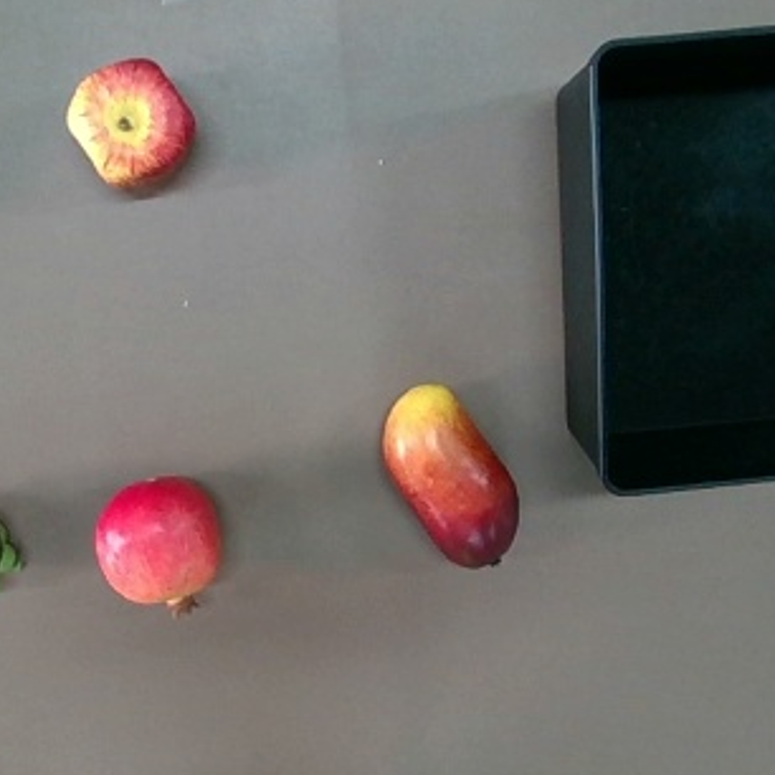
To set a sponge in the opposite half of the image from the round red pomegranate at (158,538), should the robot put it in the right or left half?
right
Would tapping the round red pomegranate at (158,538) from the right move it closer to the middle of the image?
no
